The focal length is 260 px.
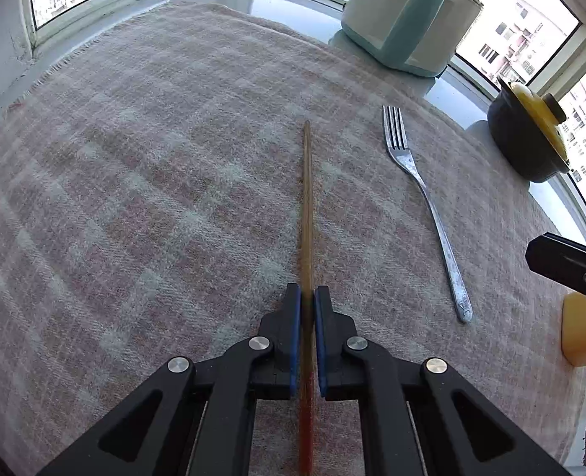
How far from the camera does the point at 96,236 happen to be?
0.369 ft

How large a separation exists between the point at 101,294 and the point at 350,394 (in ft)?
0.399

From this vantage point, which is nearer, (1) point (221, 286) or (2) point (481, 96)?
(1) point (221, 286)

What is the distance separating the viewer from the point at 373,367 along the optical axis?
6.7cm

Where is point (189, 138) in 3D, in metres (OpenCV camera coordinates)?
(-0.067, -0.063, 0.148)

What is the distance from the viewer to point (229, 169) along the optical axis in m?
0.146

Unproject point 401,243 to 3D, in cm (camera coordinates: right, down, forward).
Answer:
(6.9, 0.4, 15.5)

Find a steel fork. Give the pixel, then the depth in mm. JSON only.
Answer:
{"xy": [443, 239], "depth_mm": 162}

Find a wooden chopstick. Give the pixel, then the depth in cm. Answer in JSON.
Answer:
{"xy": [307, 214], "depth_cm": 14.6}

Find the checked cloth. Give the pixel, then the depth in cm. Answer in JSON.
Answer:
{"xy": [136, 197], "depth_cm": 12.6}

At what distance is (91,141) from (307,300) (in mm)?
177

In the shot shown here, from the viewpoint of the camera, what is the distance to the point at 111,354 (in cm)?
9.4

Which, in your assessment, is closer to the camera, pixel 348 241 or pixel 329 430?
pixel 329 430

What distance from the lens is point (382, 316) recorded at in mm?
134

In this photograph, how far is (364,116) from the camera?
19.5cm

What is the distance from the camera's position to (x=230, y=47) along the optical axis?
0.649ft

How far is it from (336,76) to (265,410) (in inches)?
10.52

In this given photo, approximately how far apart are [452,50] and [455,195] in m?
0.228

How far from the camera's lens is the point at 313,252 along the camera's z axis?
0.139 m

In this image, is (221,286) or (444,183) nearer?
(221,286)
